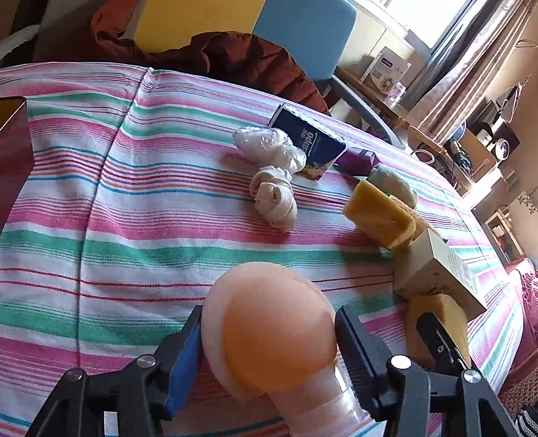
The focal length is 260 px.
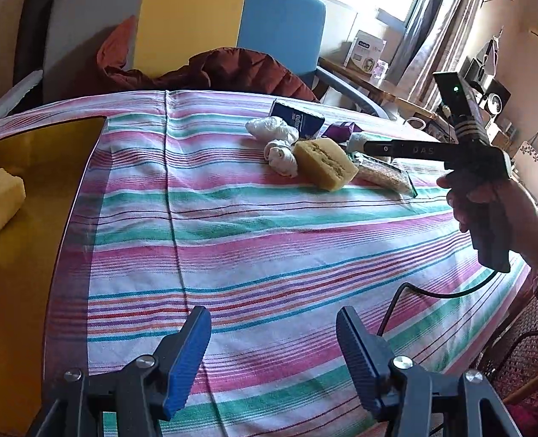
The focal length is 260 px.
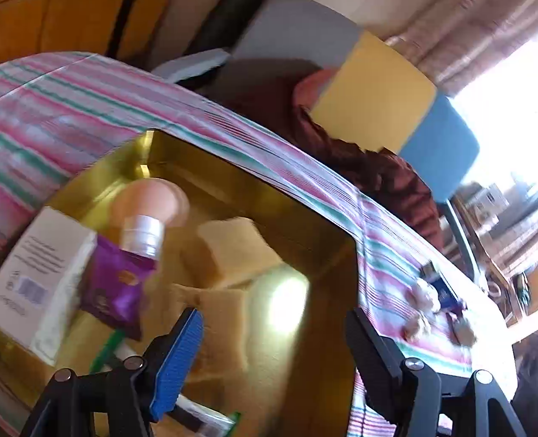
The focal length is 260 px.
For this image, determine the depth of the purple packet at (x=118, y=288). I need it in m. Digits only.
0.150

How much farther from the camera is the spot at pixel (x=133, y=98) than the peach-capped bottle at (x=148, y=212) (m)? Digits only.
0.164

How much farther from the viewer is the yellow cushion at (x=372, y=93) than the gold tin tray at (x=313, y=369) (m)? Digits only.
0.634

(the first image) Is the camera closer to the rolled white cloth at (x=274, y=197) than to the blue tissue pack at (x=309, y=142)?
Yes

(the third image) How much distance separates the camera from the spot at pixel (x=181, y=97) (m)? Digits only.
0.424

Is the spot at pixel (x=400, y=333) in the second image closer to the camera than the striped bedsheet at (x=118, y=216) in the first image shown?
No

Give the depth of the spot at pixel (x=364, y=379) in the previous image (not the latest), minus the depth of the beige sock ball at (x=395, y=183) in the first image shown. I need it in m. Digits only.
-0.213

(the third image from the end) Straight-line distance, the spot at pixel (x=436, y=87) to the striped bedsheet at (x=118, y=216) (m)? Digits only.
1.826

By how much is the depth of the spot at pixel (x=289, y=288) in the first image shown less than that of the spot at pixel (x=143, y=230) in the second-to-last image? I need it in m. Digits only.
0.079

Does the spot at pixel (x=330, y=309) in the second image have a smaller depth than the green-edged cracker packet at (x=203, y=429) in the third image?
No

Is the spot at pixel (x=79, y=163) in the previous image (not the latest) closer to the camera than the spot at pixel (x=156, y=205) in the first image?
No

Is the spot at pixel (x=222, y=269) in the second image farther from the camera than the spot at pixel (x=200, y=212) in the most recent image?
No

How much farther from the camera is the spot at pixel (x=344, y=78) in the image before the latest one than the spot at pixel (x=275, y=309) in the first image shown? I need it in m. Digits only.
1.082

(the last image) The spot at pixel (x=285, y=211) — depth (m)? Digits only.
0.294

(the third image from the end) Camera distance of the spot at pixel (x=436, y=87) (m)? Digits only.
1.262

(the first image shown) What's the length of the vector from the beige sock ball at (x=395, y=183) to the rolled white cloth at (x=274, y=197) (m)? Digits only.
0.183

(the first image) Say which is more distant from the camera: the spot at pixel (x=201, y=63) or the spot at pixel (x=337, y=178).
spot at pixel (x=201, y=63)

